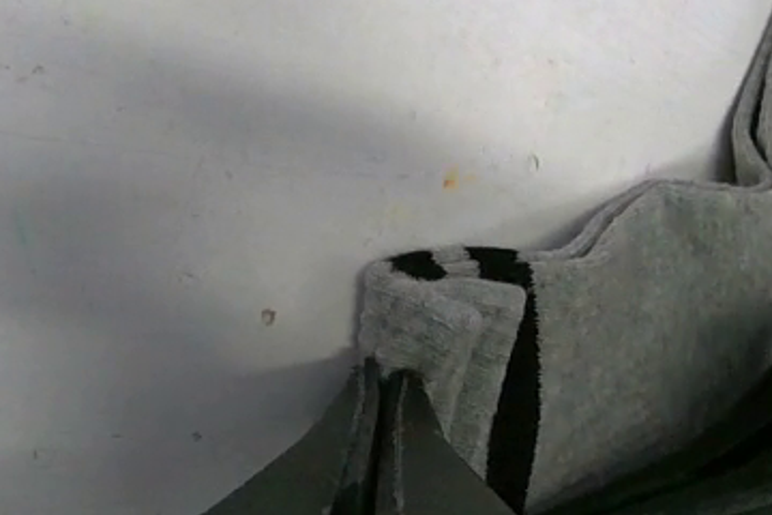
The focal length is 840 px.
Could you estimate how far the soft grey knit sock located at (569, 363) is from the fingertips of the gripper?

Approx. 0.049 metres.

